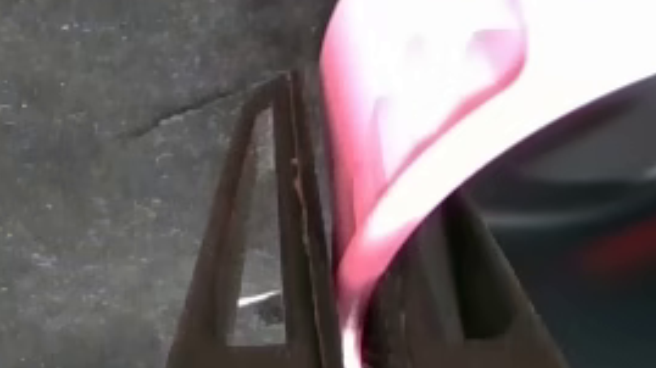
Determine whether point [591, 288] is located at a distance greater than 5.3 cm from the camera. Yes.
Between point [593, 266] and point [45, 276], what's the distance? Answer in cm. 10.1 cm
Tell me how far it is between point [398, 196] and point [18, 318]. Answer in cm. About 12.6 cm.
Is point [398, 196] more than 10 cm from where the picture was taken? No.
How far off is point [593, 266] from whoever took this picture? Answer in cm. Maybe 11.4 cm.
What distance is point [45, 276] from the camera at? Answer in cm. I'd estimate 15.4 cm.
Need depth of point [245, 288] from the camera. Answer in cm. About 16.6 cm.
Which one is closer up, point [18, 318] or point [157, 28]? Point [157, 28] sits closer.
